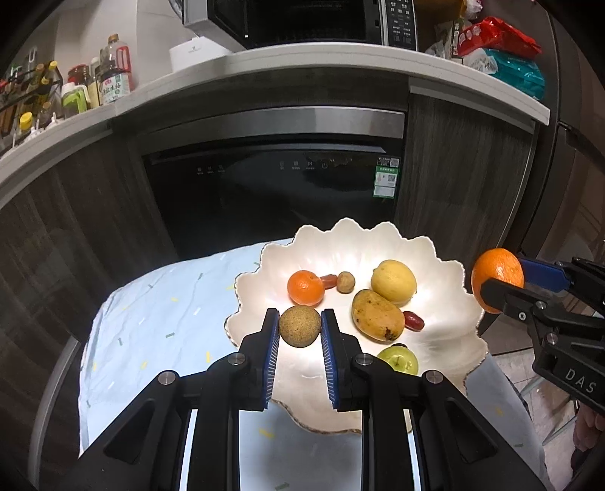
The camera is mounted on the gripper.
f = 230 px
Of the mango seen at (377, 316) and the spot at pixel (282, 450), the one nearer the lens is the spot at pixel (282, 450).
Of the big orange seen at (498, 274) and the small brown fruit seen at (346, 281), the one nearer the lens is the big orange.
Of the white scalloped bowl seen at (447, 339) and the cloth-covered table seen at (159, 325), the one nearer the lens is the white scalloped bowl.
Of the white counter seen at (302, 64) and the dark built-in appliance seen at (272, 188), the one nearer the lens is the white counter.
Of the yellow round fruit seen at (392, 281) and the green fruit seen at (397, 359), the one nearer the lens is the green fruit.
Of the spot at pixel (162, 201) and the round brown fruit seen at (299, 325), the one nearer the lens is the round brown fruit seen at (299, 325).
